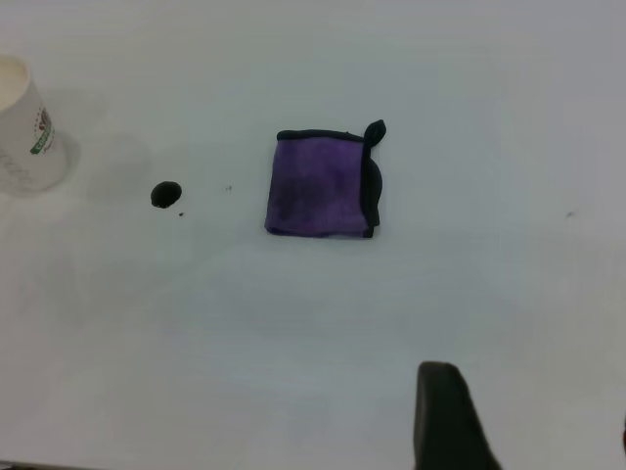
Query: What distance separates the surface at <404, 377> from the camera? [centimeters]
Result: Approximately 49.1 cm.
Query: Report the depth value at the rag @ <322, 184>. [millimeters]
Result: Depth: 586 mm.
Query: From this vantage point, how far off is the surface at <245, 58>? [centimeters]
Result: Its depth is about 70.8 cm.
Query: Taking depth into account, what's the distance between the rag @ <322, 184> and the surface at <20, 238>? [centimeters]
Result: About 30.5 cm apart.
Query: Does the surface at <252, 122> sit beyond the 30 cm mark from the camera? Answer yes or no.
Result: yes
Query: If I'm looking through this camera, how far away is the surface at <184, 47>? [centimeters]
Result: About 72.7 cm.
